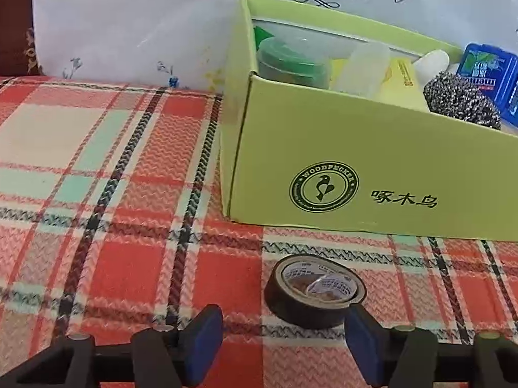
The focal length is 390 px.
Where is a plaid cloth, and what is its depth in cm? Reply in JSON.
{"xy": [40, 207], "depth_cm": 18.6}
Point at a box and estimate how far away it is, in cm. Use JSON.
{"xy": [305, 156], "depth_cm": 18.1}
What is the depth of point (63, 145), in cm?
22.5
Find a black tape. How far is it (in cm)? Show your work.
Pixel: (296, 273)
Opposite edges: (300, 326), (328, 260)
Span in pixels = sqrt((328 - 300)^2 + (326 - 260)^2) = 72 px
Actual span ≈ 3.4 cm
Depth = focal length * actual span / span in pixels = 390 * 3.4 / 72 = 18.4 cm
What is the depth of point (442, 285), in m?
0.214
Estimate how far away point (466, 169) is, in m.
0.198
